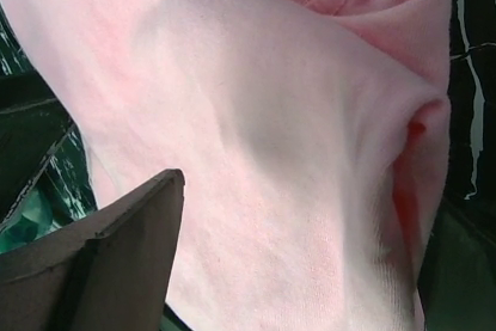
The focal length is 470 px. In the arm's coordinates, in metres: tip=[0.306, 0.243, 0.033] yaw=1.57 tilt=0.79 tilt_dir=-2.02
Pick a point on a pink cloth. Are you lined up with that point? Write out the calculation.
Pink cloth: at (287, 83)
Going straight down, the gripper lands at: (290, 179)
Offset right in the picture: about 0.000 m
Offset up in the picture: about 0.035 m
Picture right, in the arm's axes = (cos(yaw), sin(yaw)) = (cos(1.57), sin(1.57)) = (0.001, 1.000)
Picture up, in the arm's axes = (-sin(yaw), cos(yaw)) = (-1.000, 0.001)
Move = offset right * picture right + offset up * picture up = 0.000 * (0.001, 1.000) + 0.035 * (-1.000, 0.001) = (-0.035, 0.000) m
Goal = tip + move = (0.306, 0.243) + (-0.035, 0.000) = (0.271, 0.243) m
Length of the move = sqrt((-0.035)^2 + 0.000^2) = 0.035 m
Lined up (within 0.02 m)? 0.035 >= 0.02, so no
